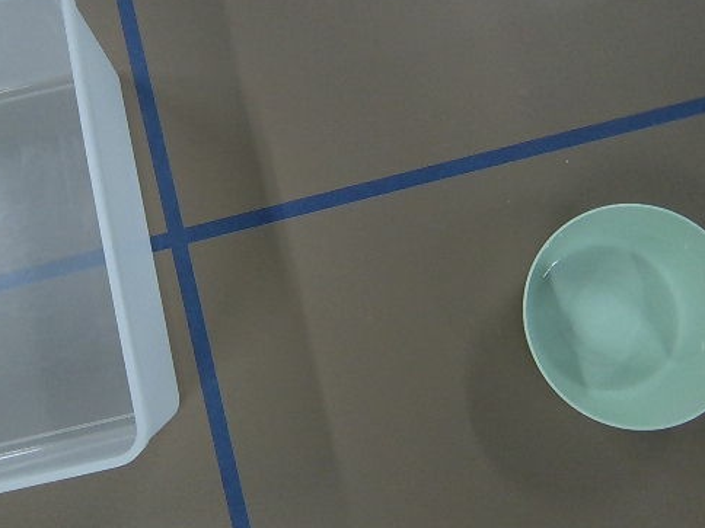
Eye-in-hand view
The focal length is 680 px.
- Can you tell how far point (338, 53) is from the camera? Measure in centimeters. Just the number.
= 42.0
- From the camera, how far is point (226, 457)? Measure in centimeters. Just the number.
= 39.3
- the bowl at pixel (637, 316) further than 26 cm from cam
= yes
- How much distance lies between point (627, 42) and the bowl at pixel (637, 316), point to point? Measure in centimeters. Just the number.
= 17.0
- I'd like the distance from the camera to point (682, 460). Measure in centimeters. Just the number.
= 39.6
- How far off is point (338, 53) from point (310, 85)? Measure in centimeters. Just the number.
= 2.7
